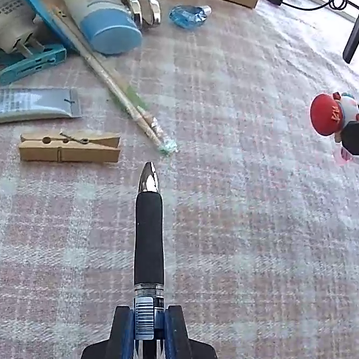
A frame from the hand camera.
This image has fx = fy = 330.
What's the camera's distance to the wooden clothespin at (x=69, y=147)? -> Approx. 176 millimeters
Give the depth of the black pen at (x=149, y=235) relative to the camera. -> Approx. 126 millimeters
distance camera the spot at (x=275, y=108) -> Approx. 269 millimeters
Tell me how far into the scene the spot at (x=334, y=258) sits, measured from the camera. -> Approx. 208 millimeters
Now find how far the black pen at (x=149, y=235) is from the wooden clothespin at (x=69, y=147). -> Approx. 81 millimeters
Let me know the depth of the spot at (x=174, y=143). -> Approx. 215 millimeters
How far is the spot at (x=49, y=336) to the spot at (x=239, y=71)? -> Approx. 255 millimeters
